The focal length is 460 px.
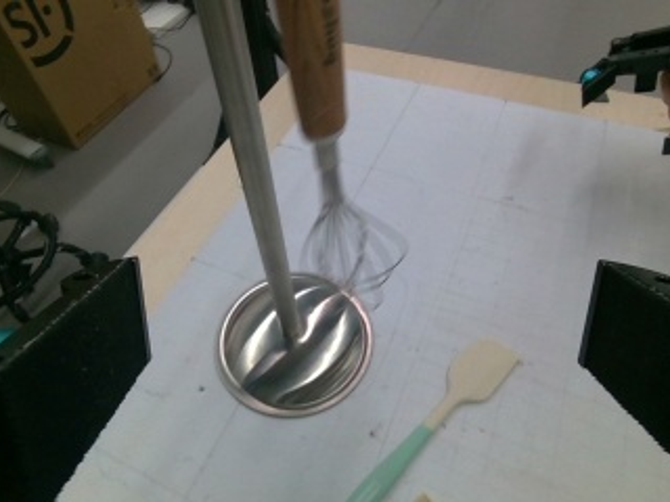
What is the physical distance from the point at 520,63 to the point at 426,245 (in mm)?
1591

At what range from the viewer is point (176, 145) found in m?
1.589

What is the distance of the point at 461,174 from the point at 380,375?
0.274 meters

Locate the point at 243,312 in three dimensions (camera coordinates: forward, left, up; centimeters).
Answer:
(43.8, 8.8, -6.0)

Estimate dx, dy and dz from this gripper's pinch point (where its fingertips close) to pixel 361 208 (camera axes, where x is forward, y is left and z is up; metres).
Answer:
(0.410, -0.024, 0.057)

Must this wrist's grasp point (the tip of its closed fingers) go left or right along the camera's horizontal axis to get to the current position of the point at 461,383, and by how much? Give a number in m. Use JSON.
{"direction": "right", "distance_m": 0.103}

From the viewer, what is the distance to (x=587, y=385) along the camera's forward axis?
393mm

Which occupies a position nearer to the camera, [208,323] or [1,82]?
[208,323]

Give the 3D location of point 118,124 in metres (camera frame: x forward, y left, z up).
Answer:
(1.674, 0.816, 0.477)

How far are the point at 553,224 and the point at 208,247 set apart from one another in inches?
14.86

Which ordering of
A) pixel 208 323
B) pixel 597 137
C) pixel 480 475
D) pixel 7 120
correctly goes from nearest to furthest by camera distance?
pixel 480 475, pixel 208 323, pixel 597 137, pixel 7 120

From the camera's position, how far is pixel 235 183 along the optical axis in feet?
1.841

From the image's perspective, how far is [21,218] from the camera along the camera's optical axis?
3.916 feet

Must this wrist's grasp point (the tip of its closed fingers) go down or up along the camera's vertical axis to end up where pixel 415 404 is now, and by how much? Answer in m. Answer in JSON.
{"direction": "down", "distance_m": 0.123}

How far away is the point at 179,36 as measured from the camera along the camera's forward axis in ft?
6.714

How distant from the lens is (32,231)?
131.0 cm

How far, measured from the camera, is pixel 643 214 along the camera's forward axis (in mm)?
503

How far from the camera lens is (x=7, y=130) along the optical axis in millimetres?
1556

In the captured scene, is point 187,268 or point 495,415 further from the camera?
point 187,268

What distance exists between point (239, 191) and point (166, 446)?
296 mm

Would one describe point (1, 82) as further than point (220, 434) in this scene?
Yes

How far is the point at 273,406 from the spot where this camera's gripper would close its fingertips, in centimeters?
30.5

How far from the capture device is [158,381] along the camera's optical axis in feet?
1.332

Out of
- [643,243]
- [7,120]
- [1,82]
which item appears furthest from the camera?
[7,120]

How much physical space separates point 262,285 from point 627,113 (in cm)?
54.1

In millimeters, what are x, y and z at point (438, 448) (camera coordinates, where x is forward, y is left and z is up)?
(365, -82, -158)

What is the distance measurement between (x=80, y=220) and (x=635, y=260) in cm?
143.5
